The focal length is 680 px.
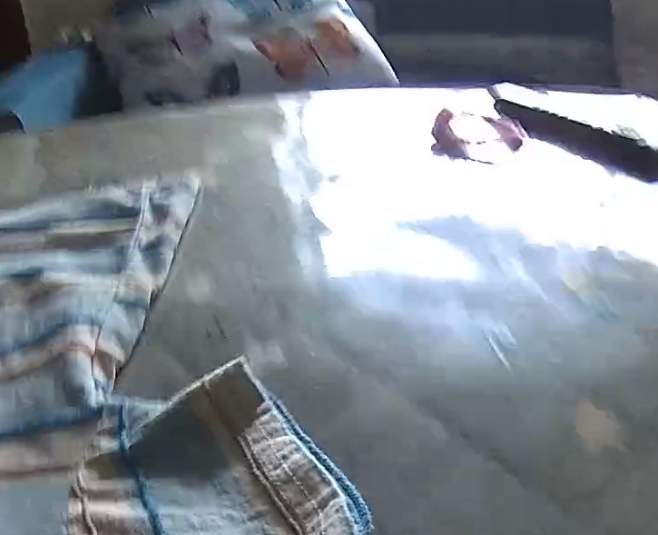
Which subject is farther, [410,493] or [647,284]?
[647,284]

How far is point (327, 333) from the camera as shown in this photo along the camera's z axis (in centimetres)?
30.9

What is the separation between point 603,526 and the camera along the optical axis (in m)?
0.21

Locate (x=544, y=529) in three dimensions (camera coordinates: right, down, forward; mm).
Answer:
(74, 86, 207)

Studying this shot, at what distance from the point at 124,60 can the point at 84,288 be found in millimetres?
1363

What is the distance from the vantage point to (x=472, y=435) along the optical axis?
0.25 metres

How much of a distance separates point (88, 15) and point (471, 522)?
2083 mm

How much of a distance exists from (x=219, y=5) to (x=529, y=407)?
1533mm

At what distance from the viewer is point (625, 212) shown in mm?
402

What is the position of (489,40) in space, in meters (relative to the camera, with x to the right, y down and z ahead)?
(0.437, -0.649, 1.781)

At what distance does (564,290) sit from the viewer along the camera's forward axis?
0.33 metres

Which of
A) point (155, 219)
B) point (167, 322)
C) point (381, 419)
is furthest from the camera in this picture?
point (155, 219)

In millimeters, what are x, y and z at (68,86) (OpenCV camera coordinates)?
(-602, -449, 1479)

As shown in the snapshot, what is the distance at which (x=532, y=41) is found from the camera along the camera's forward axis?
5.819ft

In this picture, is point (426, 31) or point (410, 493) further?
point (426, 31)

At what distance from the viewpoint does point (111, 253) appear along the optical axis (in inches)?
15.42

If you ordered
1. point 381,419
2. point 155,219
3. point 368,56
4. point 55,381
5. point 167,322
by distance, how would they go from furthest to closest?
point 368,56 > point 155,219 > point 167,322 > point 55,381 > point 381,419

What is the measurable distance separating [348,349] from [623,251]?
0.18m

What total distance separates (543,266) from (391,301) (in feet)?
0.29

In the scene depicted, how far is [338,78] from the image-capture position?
1.52 metres

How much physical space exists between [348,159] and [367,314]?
0.20m

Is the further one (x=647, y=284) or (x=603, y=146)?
(x=603, y=146)

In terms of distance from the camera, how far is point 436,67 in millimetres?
1818
